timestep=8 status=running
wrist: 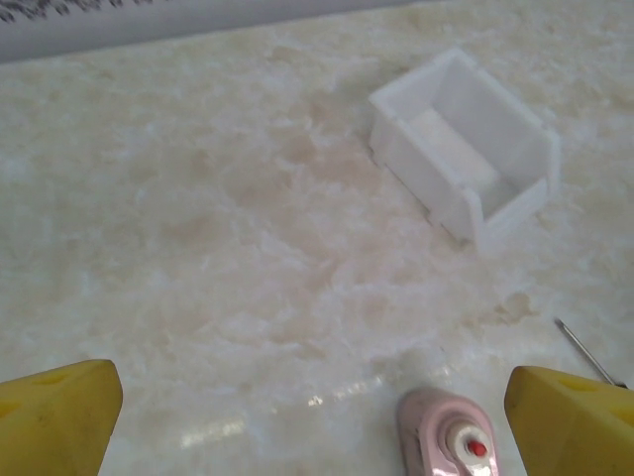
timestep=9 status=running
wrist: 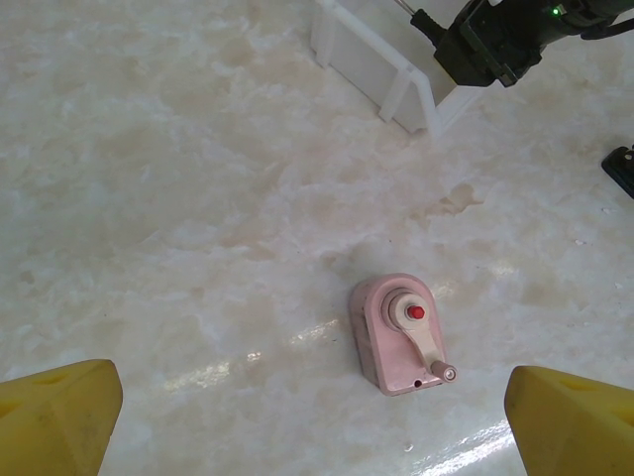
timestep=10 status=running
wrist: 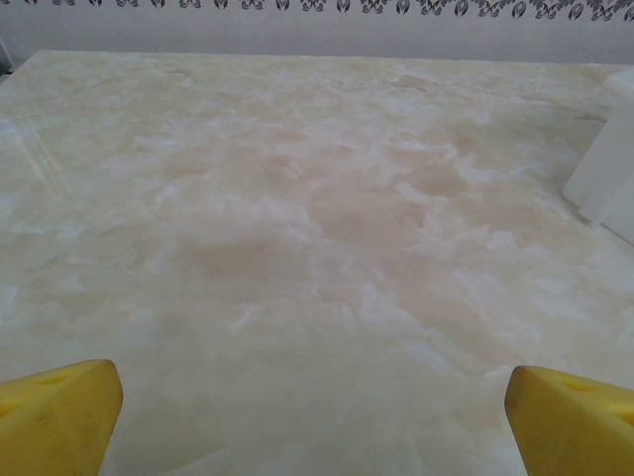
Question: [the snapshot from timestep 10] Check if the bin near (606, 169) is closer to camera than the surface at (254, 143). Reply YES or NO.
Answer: YES

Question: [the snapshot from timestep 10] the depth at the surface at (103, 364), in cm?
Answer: 8.7

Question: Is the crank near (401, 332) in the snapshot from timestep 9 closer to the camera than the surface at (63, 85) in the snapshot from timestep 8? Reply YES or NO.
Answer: YES

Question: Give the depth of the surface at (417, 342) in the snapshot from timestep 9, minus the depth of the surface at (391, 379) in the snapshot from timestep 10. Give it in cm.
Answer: 10.2

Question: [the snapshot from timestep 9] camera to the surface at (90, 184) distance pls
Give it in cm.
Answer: 36.4

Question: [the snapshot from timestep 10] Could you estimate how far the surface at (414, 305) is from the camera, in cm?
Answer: 19.5

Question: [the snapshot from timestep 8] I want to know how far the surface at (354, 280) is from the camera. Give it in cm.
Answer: 38.6

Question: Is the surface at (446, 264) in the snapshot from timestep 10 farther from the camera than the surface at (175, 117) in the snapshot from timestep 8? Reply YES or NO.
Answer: NO

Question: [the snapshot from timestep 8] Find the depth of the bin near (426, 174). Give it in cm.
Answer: 37.5

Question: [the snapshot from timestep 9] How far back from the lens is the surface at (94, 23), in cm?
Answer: 40.8

